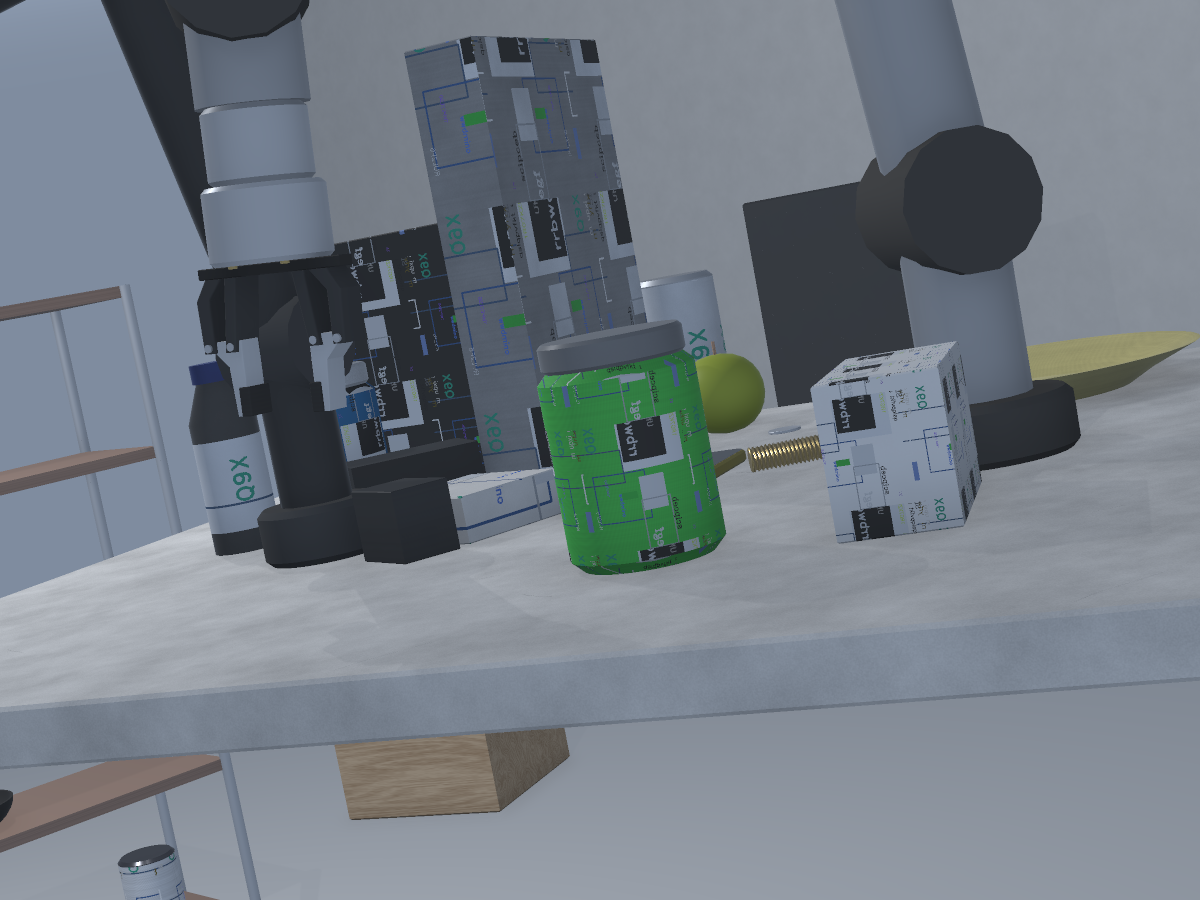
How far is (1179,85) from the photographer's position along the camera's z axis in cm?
387.1

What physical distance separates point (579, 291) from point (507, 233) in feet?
0.341

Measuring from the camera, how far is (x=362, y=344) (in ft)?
4.771

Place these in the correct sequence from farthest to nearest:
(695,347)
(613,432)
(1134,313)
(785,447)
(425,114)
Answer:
(1134,313)
(695,347)
(425,114)
(785,447)
(613,432)

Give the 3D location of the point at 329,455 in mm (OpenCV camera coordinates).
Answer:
(-166, 3, 1199)

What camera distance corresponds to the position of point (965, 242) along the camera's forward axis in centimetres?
105.7

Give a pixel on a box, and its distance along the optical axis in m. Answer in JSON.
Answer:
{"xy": [523, 217], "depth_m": 1.313}

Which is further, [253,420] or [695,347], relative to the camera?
[695,347]

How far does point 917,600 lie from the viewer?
77.4 centimetres

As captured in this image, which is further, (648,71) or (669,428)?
(648,71)

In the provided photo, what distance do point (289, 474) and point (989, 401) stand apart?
0.425 metres

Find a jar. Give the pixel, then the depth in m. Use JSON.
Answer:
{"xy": [630, 448], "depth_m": 0.942}

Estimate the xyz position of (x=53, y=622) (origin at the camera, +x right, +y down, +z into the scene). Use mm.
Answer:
(-324, 102, 1155)

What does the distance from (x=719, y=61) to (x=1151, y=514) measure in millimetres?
4008

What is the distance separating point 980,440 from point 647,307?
1.626 ft

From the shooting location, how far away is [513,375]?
1.307 m

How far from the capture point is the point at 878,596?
0.795 meters

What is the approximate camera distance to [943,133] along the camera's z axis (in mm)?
1050

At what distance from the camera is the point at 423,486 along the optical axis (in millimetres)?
1129
